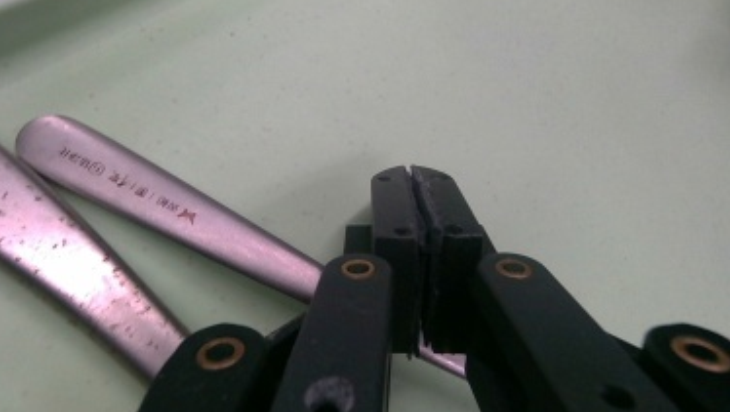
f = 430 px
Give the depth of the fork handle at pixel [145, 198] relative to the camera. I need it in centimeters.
9.1
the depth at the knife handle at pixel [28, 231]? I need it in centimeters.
7.8
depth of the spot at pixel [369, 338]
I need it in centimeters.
5.6
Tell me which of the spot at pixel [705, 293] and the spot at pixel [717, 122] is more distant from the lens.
spot at pixel [717, 122]
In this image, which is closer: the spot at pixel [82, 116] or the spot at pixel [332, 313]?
spot at pixel [332, 313]
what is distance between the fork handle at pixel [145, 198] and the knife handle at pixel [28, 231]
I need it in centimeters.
2.1
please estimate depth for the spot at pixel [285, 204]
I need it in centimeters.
10.4
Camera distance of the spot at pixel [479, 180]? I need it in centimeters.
12.9
